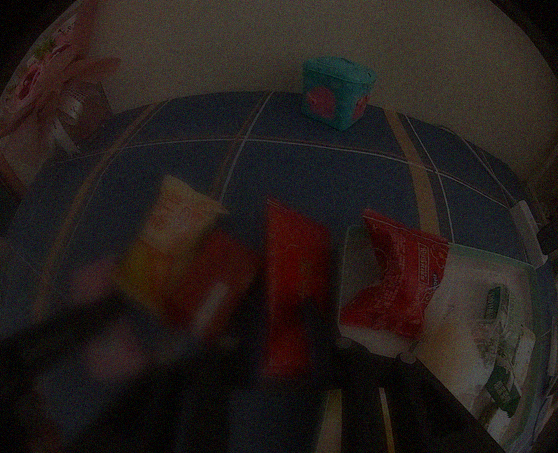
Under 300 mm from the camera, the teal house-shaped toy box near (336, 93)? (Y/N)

Y

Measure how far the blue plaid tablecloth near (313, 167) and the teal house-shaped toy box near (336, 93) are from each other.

103 mm

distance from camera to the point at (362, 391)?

50 mm

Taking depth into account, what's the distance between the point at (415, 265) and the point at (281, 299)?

82 mm

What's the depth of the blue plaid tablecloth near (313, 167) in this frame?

203 mm

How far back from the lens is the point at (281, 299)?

119 mm

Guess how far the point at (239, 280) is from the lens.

133 mm

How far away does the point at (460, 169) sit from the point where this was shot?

223 mm

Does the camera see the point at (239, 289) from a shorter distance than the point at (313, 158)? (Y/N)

Y

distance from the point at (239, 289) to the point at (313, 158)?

153 mm

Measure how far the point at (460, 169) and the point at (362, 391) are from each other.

336 mm

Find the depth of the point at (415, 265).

110 mm

